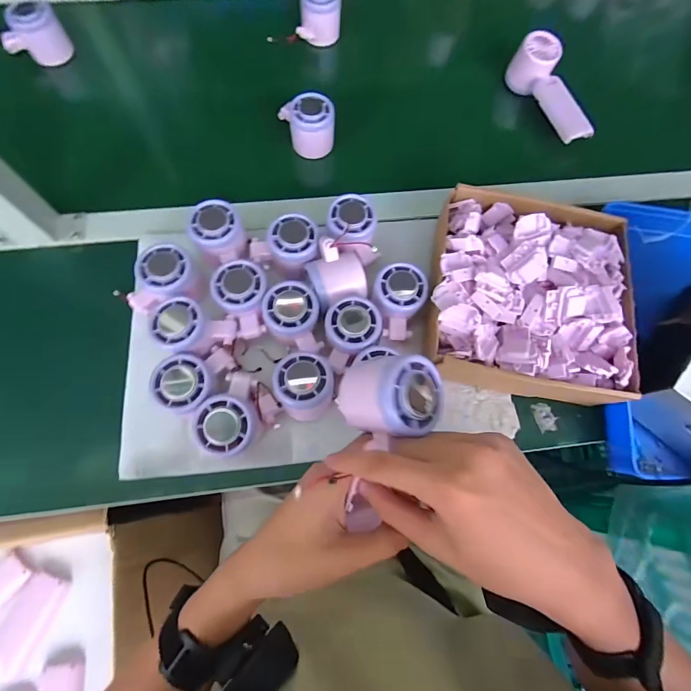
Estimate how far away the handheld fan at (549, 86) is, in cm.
52.7
